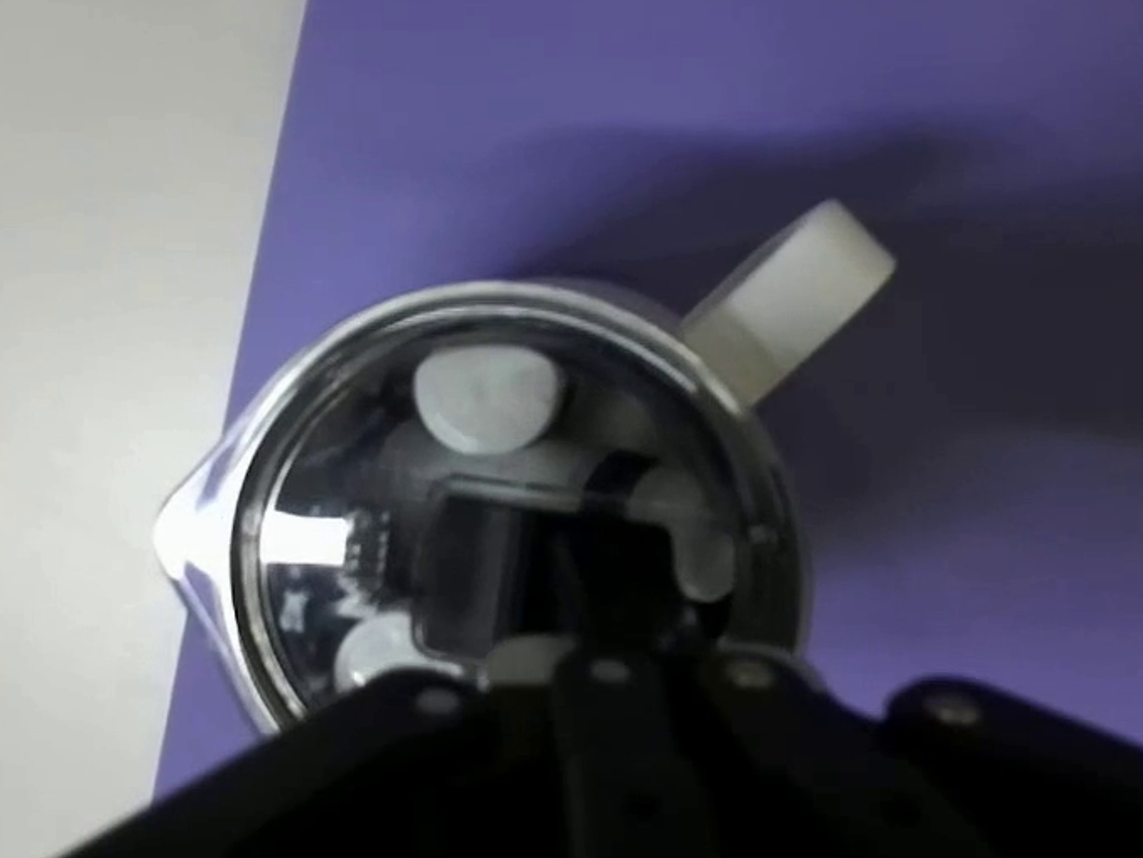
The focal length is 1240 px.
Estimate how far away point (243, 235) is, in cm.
28.0
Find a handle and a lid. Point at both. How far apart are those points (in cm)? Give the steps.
Handle: pixel (796, 293), depth ≈ 17.6 cm
Lid: pixel (314, 613), depth ≈ 18.9 cm
Offset in the image plane ≈ 8.4 cm
Depth offset = 18.9 - 17.6 = 1.3 cm
Distance = √(offset in the image plane² + depth offset²) = √(8.4² + 1.3²) = 8.5 cm
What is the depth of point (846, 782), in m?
0.101
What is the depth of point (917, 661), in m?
0.262
